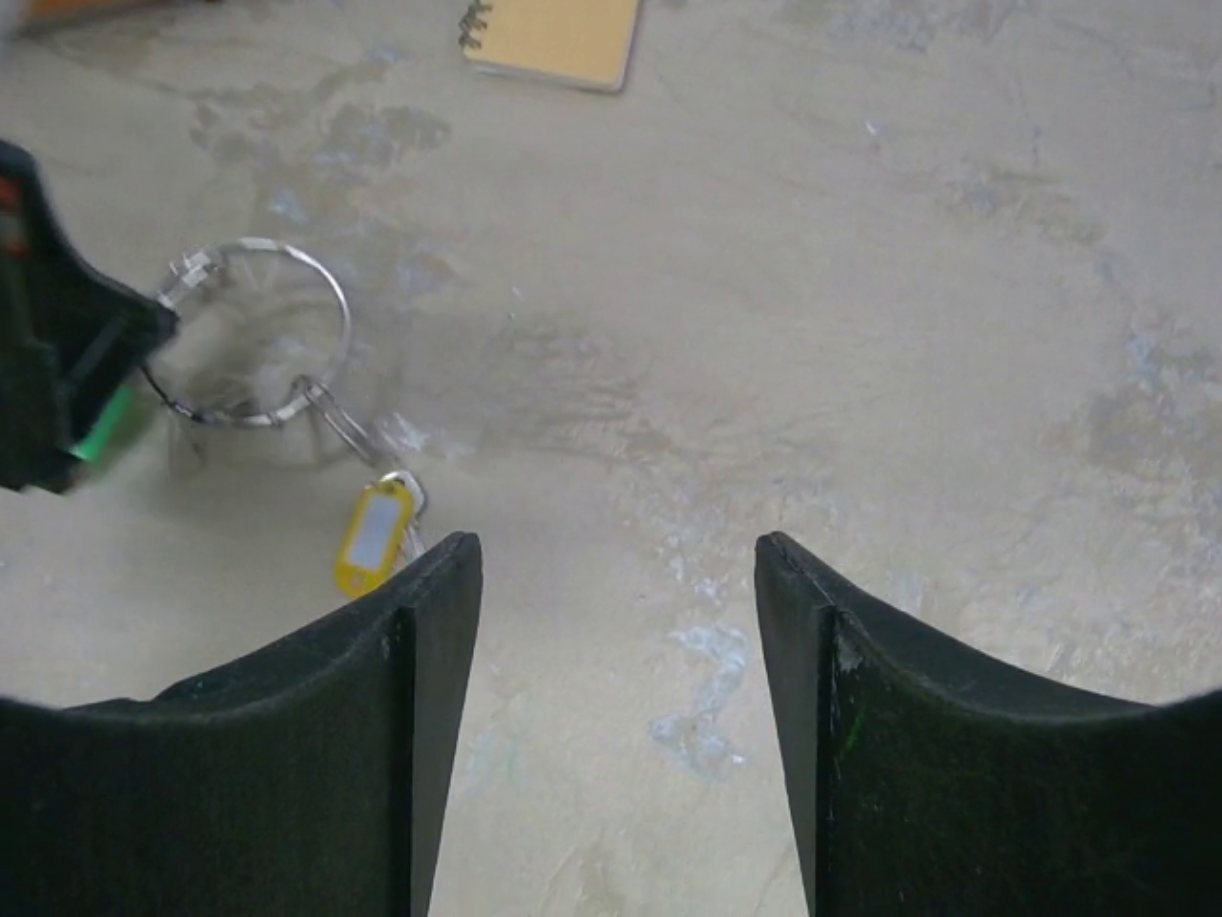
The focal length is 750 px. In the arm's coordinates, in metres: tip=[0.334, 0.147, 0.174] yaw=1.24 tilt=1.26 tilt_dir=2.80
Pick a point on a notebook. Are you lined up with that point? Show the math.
Notebook: at (575, 42)
Going straight down, the gripper lands at: (606, 653)
Gap right in the picture ≈ -0.018 m
Gap up in the picture ≈ 0.306 m
Picture right, in the arm's axes = (cos(yaw), sin(yaw)) = (cos(1.24), sin(1.24)) = (0.325, 0.946)
Picture up, in the arm's axes = (-sin(yaw), cos(yaw)) = (-0.946, 0.325)
Move = gap right × picture right + gap up × picture up = -0.018 × (0.325, 0.946) + 0.306 × (-0.946, 0.325) = (-0.295, 0.082) m
Target = tip + move = (0.334, 0.147) + (-0.295, 0.082) = (0.039, 0.229) m
Length of the move = √((-0.295)² + 0.082²) = 0.306 m
Lined up (within 0.02 m)? 0.306 ≥ 0.02, so no
